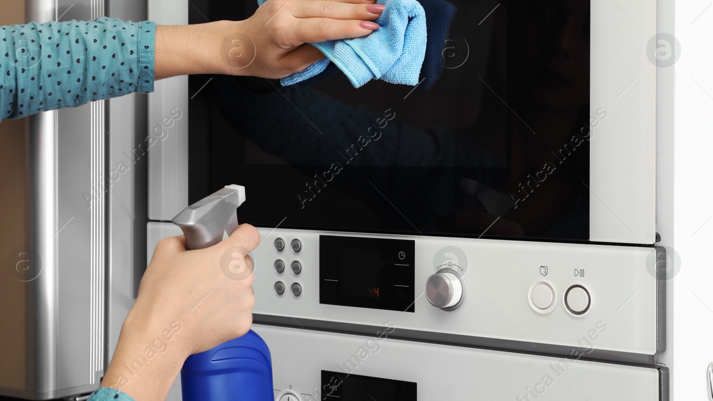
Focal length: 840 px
Which is at a greater distance from the camera, the oven control panel at <459, 287> or the spray trigger nozzle at <211, 218>? Answer: The more distant is the oven control panel.
What's the depth of the built-in microwave oven at <452, 144> in this frame? A rough figure will do. Answer: About 95 cm.
Any idea how far the shirt cuff at <146, 57> is from the blue microfiber cloth at <372, 49>? A rough figure will do. Answer: ~28 cm
